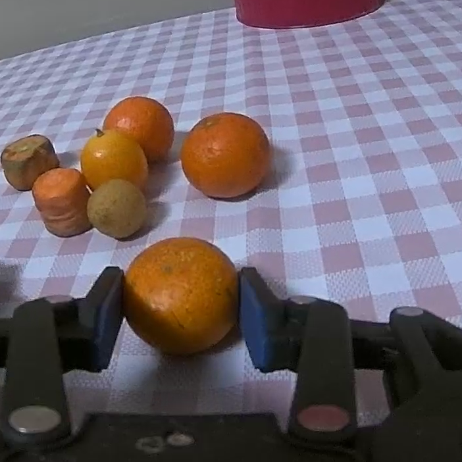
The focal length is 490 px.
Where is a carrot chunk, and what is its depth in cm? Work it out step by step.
Position in the image: (62, 203)
Opposite edges: (55, 169), (71, 236)
Span in pixels = √((71 − 55)² + (236 − 169)²) = 69 px
True span ≈ 3.3 cm
Depth = focal length × true span / span in pixels = 490 × 3.3 / 69 = 23.4 cm
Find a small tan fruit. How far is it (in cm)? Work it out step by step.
Position in the image: (118, 209)
Opposite edges: (89, 197), (147, 221)
Span in pixels = √((147 − 89)² + (221 − 197)²) = 63 px
True span ≈ 2.7 cm
Depth = focal length × true span / span in pixels = 490 × 2.7 / 63 = 21.0 cm
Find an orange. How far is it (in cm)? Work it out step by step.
Position in the image: (181, 296)
Opposite edges: (180, 237), (180, 357)
Span in pixels = 357 − 237 = 120 px
True span ≈ 3.4 cm
Depth = focal length × true span / span in pixels = 490 × 3.4 / 120 = 13.9 cm
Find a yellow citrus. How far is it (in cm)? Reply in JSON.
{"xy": [114, 161], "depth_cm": 22.7}
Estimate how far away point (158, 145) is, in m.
0.256
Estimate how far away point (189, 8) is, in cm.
56.8
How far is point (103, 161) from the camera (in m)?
0.228
